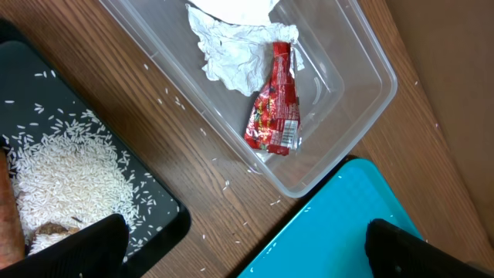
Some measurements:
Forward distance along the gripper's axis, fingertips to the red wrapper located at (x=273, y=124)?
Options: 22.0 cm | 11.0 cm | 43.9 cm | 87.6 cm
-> 22.0 cm
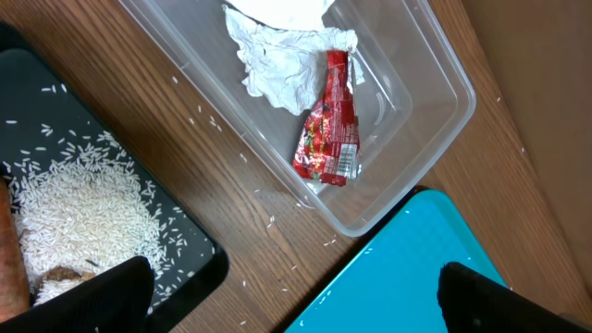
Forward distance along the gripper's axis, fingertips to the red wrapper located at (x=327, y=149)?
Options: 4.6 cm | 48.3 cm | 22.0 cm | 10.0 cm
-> 22.0 cm
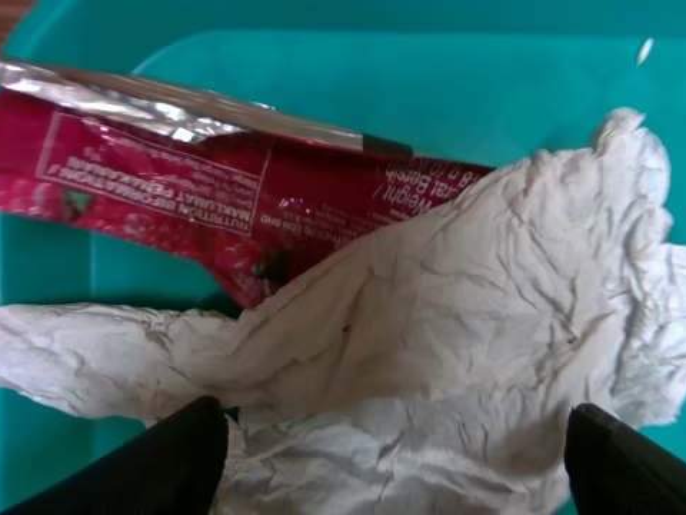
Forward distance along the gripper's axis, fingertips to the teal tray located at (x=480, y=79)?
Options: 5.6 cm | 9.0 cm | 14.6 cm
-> 5.6 cm
